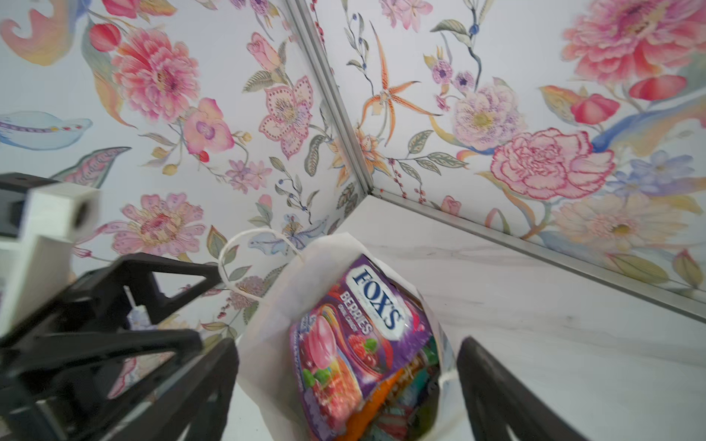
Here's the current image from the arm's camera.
The distance between the lens and pixel (x=257, y=260) is 64.6 cm.
The estimated depth of pixel (x=606, y=231) from the camera is 41.5 cm.
distance from pixel (x=180, y=26) to pixel (x=257, y=260) is roughly 47.4 cm
The camera is separated from pixel (x=135, y=120) by 39.9 cm.
From where the picture was taken, pixel (x=405, y=222) is about 64.6 cm away.
Pixel (x=478, y=107) sits 41.8 cm from the camera.
Pixel (x=126, y=194) sits 42.4 cm from the camera.
